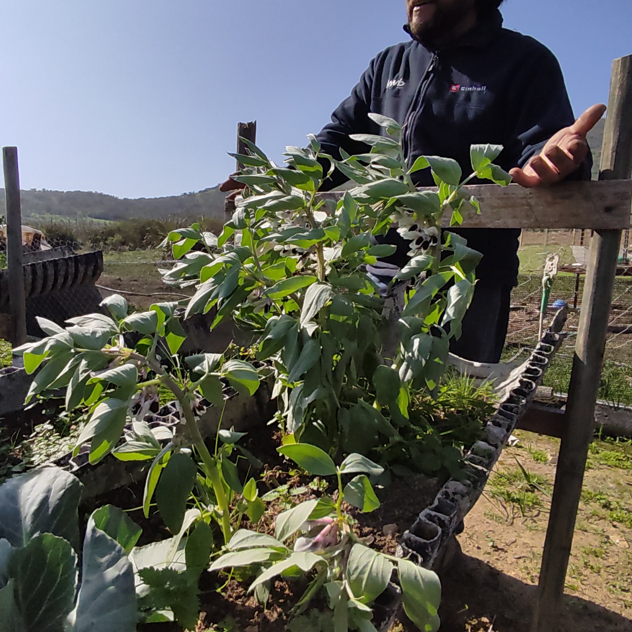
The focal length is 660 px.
The breadth of the navy fleece jacket at column 464, row 113 is about 0.6 metres.
The camera sees the navy fleece jacket at column 464, row 113 at a depth of 1.6 metres.
